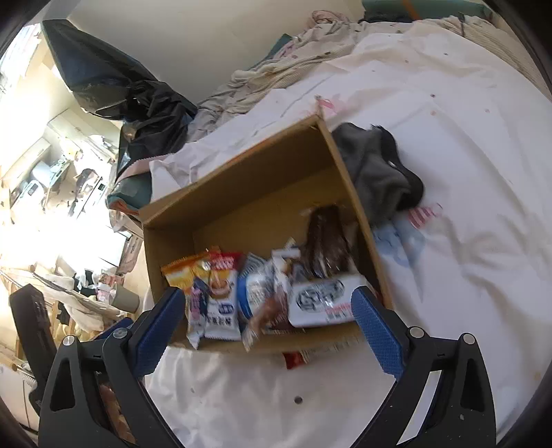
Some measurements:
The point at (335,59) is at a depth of 0.50 m.
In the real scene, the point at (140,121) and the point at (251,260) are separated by 0.84 m, point to point.
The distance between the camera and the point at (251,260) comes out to 0.28 m.
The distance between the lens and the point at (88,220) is 2.01 m.
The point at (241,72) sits 0.94 m from the camera.
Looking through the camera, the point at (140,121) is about 0.71 m away.
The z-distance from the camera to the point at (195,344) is 0.21 m.
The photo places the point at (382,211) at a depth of 0.24 m.
